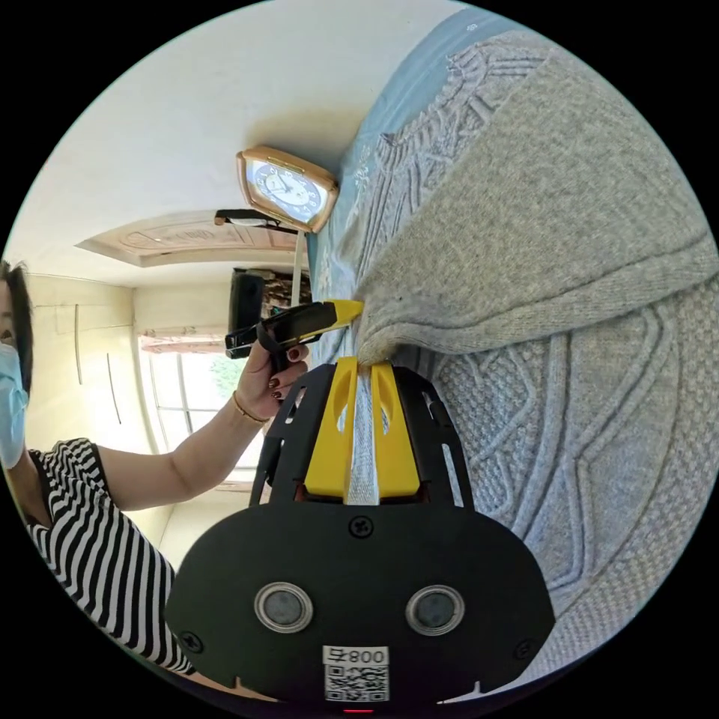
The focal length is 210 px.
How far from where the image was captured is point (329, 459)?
67 mm

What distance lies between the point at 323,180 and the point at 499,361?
0.636 metres

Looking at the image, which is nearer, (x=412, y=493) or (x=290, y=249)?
(x=412, y=493)

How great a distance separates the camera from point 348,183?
390mm

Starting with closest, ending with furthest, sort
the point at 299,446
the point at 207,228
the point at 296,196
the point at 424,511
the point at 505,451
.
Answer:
the point at 424,511 < the point at 299,446 < the point at 505,451 < the point at 296,196 < the point at 207,228

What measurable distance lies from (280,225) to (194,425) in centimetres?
366.1

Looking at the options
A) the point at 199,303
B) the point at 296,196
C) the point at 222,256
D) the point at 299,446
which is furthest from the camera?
the point at 199,303

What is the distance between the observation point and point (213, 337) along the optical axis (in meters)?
2.407

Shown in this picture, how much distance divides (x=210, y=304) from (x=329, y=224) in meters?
2.655

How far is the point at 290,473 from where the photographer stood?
62 mm

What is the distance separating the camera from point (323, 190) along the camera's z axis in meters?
0.491

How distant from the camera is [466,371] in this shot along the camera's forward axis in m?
0.124

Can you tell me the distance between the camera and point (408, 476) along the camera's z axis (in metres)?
0.062

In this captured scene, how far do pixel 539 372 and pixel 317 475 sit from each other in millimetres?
105

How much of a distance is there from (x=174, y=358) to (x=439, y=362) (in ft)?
12.628

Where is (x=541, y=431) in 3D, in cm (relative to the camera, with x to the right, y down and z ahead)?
(8.4, 3.1, 7.3)

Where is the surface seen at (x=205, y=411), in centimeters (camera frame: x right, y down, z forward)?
(-261.5, 78.0, 287.1)

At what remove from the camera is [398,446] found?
2.81 inches

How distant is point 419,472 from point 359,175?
492 millimetres

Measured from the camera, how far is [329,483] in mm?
60

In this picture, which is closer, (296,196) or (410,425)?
(410,425)

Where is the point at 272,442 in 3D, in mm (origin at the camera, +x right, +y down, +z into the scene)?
(-34, 30, 73)

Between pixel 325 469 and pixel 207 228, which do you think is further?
pixel 207 228
